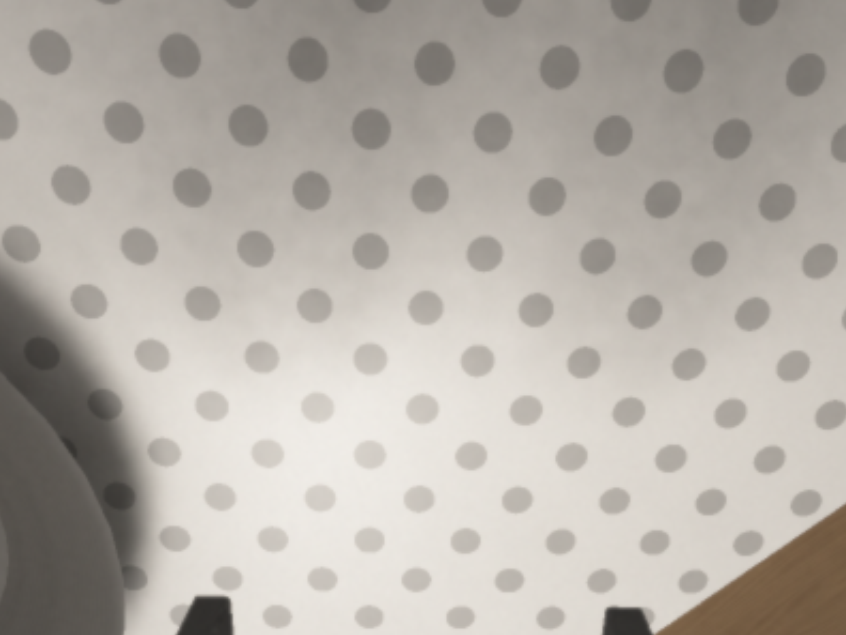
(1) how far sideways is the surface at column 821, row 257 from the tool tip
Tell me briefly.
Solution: Probably 82 millimeters to the right.
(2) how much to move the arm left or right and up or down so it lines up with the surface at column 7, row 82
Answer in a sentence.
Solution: Slide 75 millimeters to the left and 80 millimeters up.
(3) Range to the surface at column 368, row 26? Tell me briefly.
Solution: Somewhere near 129 millimeters.
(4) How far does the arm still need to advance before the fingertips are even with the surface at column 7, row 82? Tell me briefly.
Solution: About 50 millimeters, forward only.
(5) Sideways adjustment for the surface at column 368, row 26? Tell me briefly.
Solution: About 10 millimeters to the left.
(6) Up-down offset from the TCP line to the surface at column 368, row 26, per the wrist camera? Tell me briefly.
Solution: Just 89 millimeters up.
